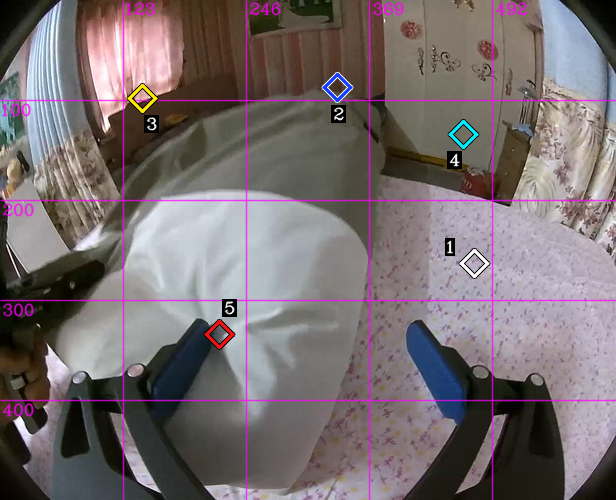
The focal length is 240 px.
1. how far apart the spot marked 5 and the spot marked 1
0.23 m
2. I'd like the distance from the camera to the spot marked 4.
1.76 m
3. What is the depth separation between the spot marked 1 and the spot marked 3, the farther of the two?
1.47 m
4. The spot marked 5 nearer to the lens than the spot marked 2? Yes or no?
yes
